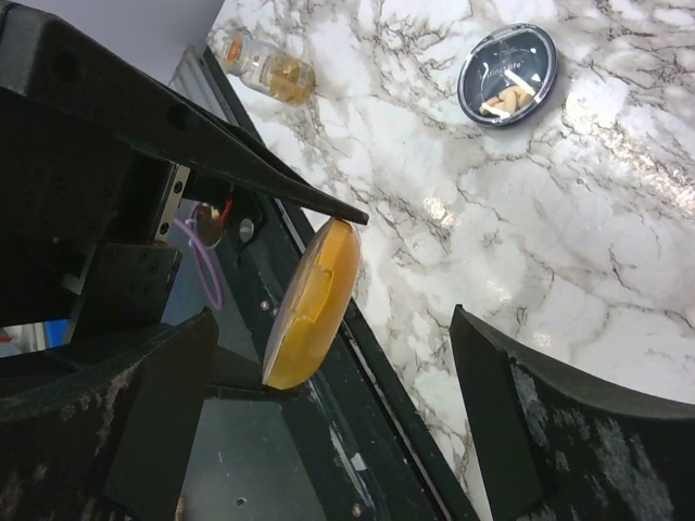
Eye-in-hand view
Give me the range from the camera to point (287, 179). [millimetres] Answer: 157 millimetres.
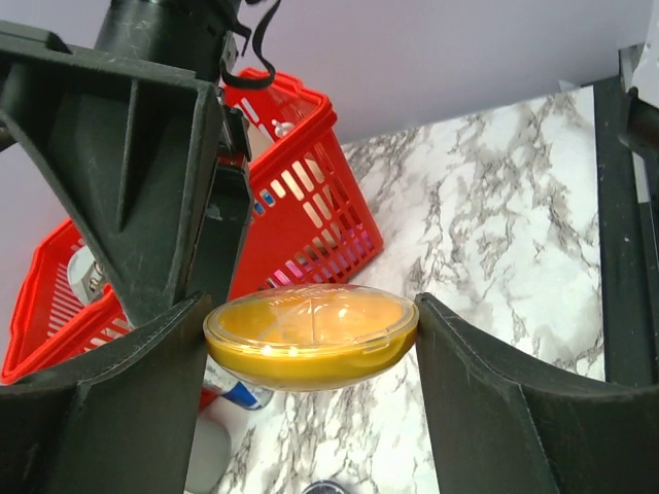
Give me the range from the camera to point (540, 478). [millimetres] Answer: 63 millimetres.
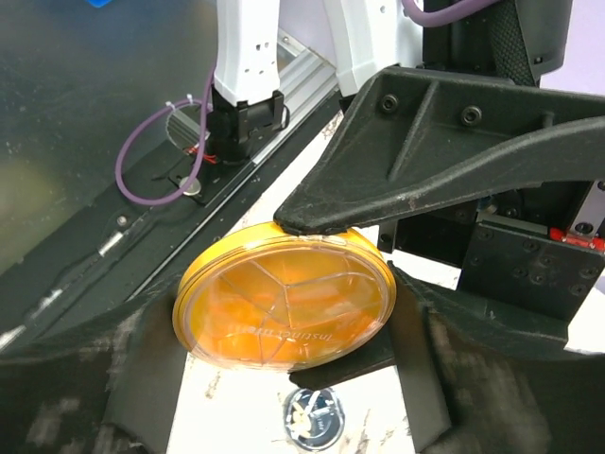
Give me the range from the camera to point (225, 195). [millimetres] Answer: 544 millimetres.
